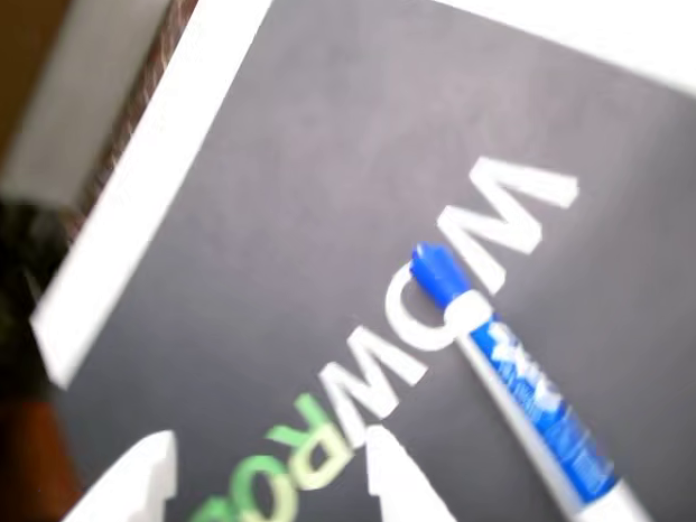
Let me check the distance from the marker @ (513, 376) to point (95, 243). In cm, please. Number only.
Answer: 35
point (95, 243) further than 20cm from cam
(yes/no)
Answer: Yes.
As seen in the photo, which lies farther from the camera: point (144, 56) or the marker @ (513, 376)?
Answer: point (144, 56)
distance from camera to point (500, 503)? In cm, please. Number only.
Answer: 15
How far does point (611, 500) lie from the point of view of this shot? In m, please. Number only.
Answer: 0.12
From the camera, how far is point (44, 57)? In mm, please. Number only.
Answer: 523
